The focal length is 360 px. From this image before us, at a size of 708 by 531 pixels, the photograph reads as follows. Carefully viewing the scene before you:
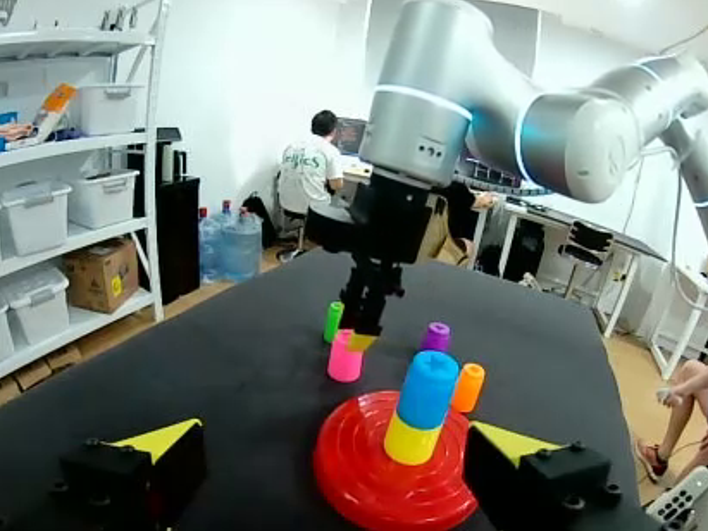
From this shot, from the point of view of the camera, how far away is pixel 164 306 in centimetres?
184.8

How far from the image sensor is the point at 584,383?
472 mm

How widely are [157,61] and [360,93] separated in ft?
7.823

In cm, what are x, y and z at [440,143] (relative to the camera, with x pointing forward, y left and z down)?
(30.8, -7.8, -11.0)

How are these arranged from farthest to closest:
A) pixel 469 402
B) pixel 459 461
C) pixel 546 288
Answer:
pixel 546 288 → pixel 469 402 → pixel 459 461

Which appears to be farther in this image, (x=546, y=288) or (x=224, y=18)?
(x=546, y=288)

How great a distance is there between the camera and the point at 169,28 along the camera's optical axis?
171.5 cm

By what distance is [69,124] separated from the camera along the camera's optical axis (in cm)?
111.4

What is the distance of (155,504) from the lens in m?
0.062

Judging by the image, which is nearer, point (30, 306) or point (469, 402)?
point (469, 402)

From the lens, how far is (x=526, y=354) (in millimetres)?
538

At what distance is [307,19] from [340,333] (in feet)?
10.895

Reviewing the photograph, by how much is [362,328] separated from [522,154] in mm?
237

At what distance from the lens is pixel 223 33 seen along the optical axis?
208.4 centimetres

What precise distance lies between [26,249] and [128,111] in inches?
27.89

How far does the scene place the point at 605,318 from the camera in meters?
2.454

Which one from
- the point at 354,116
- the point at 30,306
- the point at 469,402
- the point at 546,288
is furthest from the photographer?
the point at 354,116

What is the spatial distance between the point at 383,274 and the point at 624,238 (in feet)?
8.955

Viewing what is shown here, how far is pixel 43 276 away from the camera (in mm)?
1124

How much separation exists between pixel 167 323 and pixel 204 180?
2202 millimetres

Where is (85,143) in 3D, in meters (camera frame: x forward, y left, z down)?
(1.078, 1.035, -0.504)

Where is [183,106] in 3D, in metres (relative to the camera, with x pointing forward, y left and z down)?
(2.038, 1.097, -1.073)
